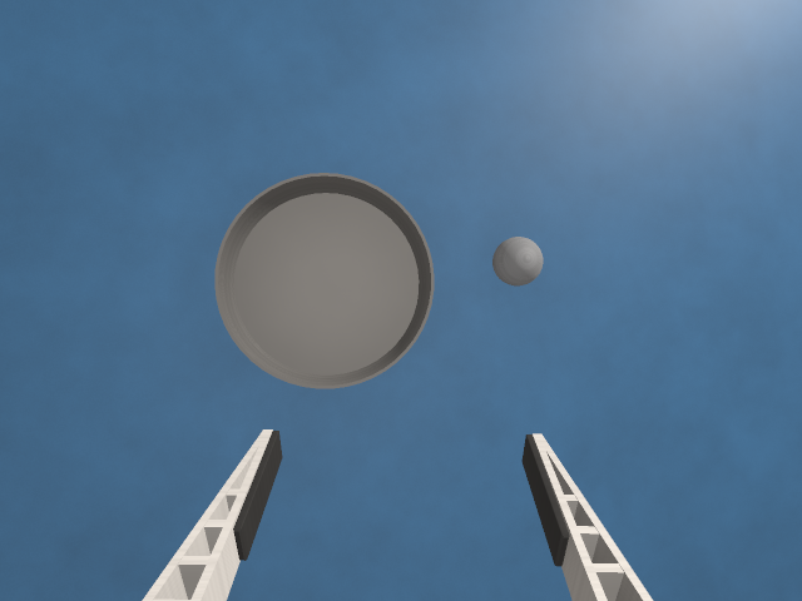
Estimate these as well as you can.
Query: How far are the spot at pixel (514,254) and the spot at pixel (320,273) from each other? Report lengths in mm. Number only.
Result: 119
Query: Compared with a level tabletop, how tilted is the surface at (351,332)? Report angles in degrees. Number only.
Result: 0
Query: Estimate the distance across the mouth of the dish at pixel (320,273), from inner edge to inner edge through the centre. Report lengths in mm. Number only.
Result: 119
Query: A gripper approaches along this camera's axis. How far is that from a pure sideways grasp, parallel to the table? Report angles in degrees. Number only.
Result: 82
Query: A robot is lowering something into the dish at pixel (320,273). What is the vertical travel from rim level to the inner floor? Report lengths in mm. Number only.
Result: 26
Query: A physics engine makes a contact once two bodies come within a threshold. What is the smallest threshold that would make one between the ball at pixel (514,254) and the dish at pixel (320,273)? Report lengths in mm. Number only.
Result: 43
